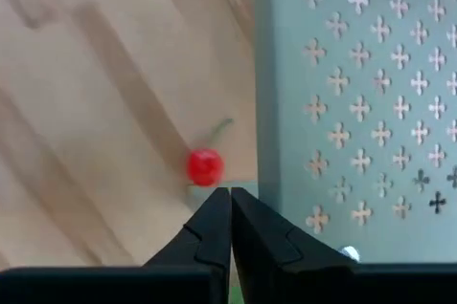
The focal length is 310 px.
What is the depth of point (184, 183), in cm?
21.8
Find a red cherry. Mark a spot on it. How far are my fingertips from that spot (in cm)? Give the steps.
Where the fingertips would meet: at (237, 205), depth ≈ 10.9 cm
Red cherry: at (205, 162), depth ≈ 20.6 cm
Ahead = object depth - fingertip depth = 20.6 - 10.9 = 9.7 cm
Right of the fingertips ≈ -1.2 cm
Down from the fingertips ≈ -1.1 cm
Straight-line distance = √(ahead² + right² + down²) = √(9.7² + (-1.2)² + (-1.1)²) = 9.8 cm
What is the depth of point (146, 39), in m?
0.206
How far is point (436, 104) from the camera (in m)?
0.115
